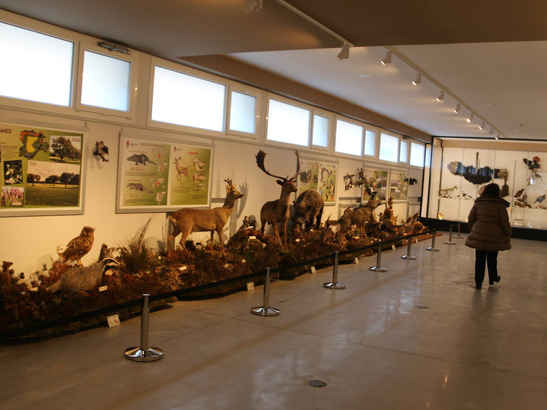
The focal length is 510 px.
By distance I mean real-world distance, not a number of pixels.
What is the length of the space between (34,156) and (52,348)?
2.56m

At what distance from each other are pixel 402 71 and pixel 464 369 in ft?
19.1

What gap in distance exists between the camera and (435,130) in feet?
61.0

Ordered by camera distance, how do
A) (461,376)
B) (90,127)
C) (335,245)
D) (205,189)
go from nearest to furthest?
(461,376), (90,127), (205,189), (335,245)

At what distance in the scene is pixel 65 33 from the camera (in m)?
6.59

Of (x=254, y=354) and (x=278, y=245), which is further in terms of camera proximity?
(x=278, y=245)

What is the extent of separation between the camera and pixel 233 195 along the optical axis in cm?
877

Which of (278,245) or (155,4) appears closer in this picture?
(155,4)

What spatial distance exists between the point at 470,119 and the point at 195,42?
354 inches

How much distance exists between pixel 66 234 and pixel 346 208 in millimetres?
9120

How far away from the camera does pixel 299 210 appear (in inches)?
447

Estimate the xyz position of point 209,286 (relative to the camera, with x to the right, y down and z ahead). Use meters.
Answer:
(-0.65, 0.84, 5.23)

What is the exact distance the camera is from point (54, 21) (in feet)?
20.6

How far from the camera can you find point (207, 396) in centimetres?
391

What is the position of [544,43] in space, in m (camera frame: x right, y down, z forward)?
(3.55, -2.11, 6.68)

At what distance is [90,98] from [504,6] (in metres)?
5.18

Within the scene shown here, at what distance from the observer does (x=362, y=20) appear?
17.9 feet

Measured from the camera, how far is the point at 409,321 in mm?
6420

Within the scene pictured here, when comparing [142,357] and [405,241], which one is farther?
[405,241]

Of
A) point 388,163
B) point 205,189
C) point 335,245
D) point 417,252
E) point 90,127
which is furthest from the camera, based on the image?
point 388,163

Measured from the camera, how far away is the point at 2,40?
6.02 m

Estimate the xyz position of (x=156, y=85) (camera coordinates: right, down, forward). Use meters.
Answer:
(-1.84, -1.89, 8.13)

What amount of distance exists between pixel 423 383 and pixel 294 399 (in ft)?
4.04
